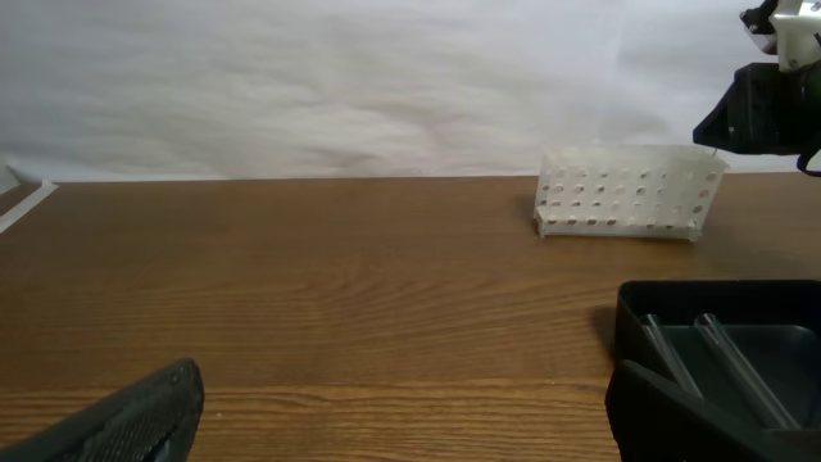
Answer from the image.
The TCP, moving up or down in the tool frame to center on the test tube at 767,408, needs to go 156 millimetres down.
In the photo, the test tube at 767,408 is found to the right of the gripper.
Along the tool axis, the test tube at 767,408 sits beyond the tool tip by 132 millimetres.
